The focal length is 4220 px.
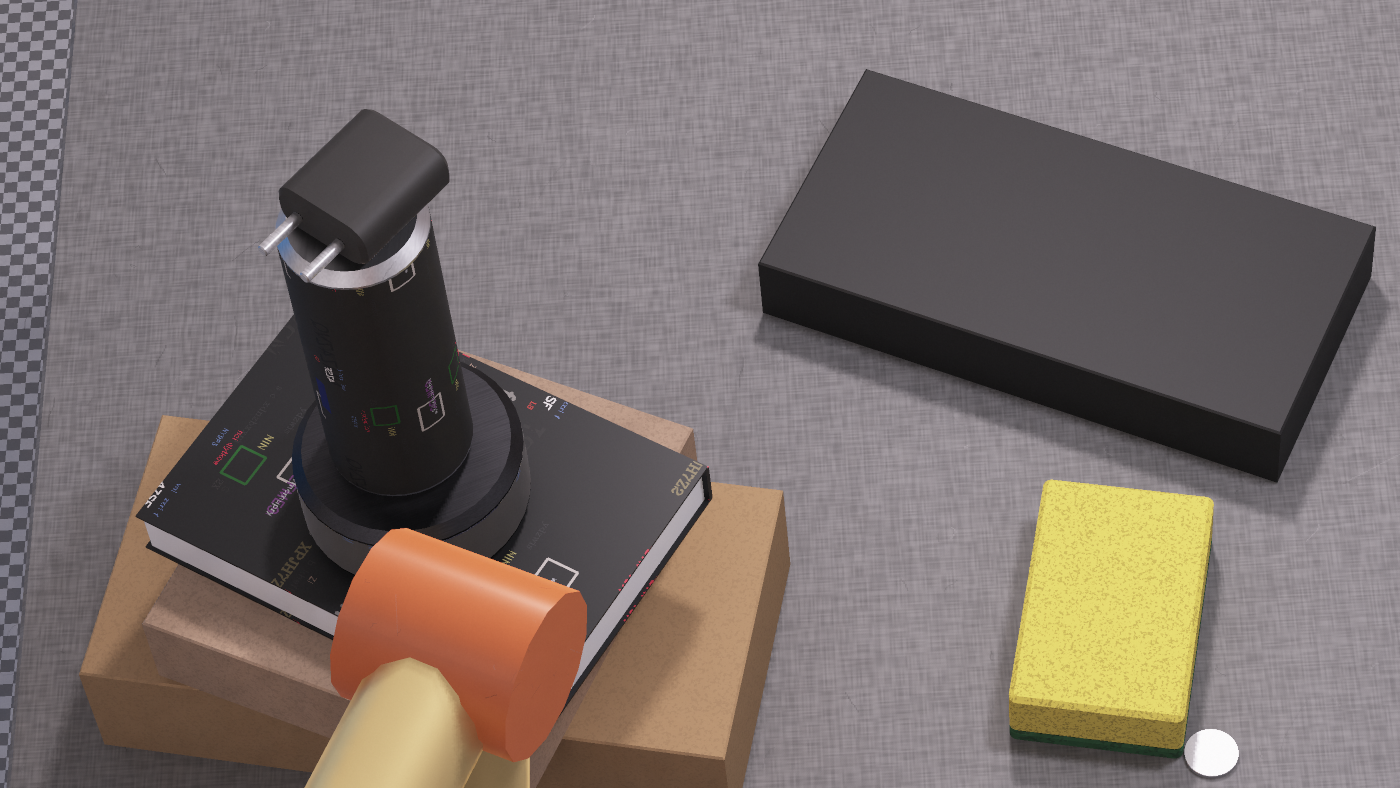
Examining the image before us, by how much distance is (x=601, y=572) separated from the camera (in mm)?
1539

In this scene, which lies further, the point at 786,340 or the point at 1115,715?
the point at 786,340

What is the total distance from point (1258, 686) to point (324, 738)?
14.13 inches

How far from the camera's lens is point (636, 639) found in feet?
5.224

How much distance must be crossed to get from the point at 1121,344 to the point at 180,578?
38.6 centimetres

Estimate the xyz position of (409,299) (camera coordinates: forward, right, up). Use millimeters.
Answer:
(1432, -99, 32)

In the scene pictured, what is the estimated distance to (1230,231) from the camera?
5.596 ft

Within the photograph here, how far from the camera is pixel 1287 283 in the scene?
5.541 ft

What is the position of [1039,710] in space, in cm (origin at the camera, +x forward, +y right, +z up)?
(159.6, 12.8, -12.0)

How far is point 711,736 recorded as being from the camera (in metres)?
1.566

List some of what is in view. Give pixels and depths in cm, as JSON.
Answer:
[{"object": "plug", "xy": [359, 190], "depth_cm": 140.9}, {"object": "coin", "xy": [1211, 753], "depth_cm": 160.6}]

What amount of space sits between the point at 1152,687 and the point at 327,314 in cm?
36.5

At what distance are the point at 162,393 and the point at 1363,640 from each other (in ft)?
1.641

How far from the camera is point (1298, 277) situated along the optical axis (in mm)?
1690

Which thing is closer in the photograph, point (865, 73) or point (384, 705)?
point (384, 705)

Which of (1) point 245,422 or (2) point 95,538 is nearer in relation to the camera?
(1) point 245,422

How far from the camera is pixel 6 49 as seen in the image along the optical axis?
2678 mm

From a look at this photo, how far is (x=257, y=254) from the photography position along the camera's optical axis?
5.837ft
